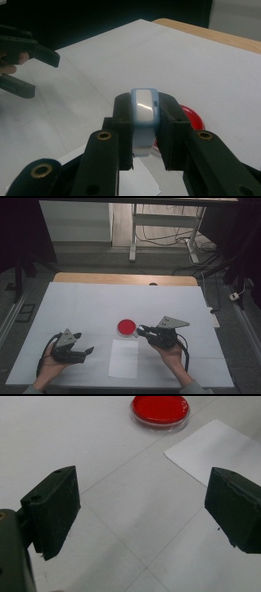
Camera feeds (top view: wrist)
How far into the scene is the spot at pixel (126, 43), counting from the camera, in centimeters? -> 46.6 cm.
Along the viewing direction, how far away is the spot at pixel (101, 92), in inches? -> 12.7 in.
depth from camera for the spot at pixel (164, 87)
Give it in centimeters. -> 31.0 cm.
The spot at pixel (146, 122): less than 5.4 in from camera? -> Yes.
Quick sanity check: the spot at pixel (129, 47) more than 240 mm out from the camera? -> Yes.
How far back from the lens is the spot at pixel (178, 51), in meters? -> 0.399 m.
